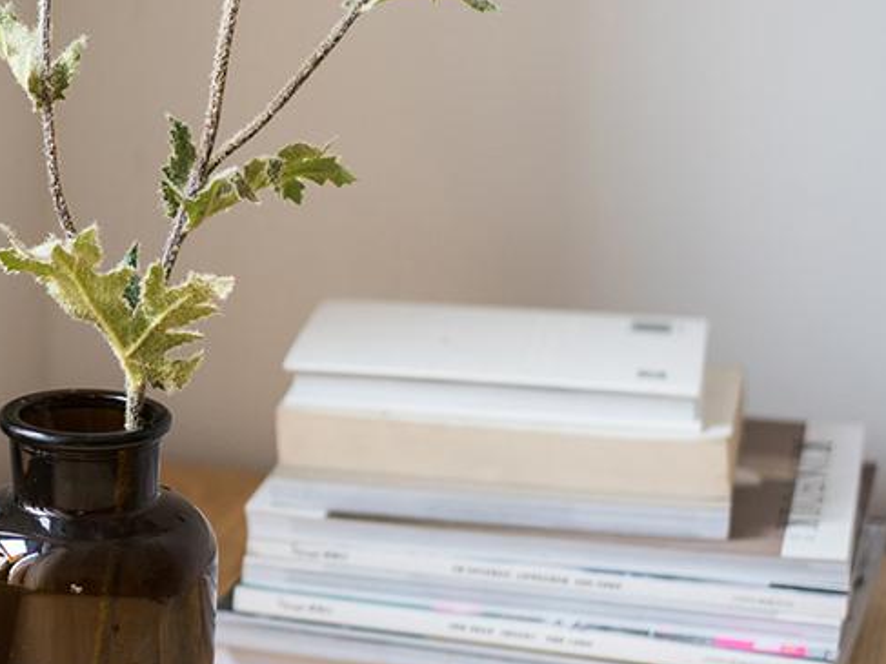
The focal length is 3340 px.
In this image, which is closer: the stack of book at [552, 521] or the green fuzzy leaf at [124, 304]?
It looks like the green fuzzy leaf is nearer.
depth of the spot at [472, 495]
Approximately 149cm.
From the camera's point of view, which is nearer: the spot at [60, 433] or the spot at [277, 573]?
Looks like the spot at [60, 433].
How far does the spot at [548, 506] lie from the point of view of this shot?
Approximately 148cm.
